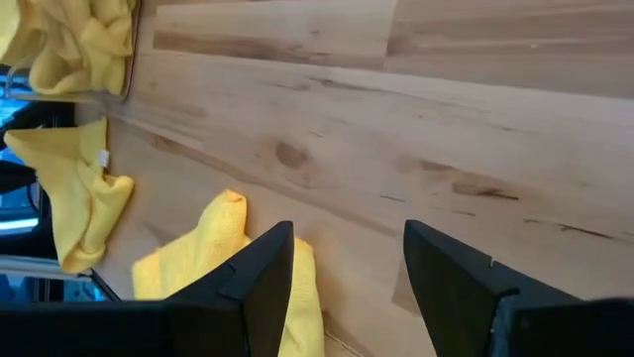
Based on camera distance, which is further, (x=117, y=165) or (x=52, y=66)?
(x=117, y=165)

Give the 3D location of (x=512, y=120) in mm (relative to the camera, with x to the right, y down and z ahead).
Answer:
(93, -29, 156)

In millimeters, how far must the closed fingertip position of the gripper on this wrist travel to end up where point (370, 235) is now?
98

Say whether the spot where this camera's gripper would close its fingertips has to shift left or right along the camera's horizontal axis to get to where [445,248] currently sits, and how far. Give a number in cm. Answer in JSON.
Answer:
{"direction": "right", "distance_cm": 2.1}

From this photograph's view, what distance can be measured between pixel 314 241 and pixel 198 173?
0.146 m

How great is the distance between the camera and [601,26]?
0.136 metres

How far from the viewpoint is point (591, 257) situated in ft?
0.462

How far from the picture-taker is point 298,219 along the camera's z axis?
0.779ft

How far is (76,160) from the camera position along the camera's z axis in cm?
45.6

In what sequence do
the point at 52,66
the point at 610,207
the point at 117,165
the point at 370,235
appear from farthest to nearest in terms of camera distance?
the point at 117,165
the point at 52,66
the point at 370,235
the point at 610,207

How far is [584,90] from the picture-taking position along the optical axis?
0.459ft

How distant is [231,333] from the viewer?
0.169 feet

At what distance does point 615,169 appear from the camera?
0.135 metres

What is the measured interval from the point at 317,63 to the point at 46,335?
0.696ft

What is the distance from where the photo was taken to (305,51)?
0.747 ft

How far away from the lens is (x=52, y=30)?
1.018ft

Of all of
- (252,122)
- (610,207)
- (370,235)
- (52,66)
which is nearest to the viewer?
(610,207)

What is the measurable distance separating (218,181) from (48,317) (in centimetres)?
26.4

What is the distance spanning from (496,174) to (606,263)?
0.189ft

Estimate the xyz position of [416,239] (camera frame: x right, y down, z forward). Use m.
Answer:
(0.027, 0.018, 0.094)

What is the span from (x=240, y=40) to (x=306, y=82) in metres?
0.083

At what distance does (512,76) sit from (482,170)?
0.047m

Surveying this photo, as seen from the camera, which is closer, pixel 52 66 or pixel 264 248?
pixel 264 248

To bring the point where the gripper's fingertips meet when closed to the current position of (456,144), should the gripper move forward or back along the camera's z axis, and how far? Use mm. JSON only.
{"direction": "forward", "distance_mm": 63}

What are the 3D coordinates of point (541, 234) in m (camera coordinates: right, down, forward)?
(0.104, 0.026, 0.151)

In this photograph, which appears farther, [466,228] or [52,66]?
[52,66]

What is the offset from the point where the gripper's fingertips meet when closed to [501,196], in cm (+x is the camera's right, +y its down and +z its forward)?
(7.9, -1.0, 5.1)
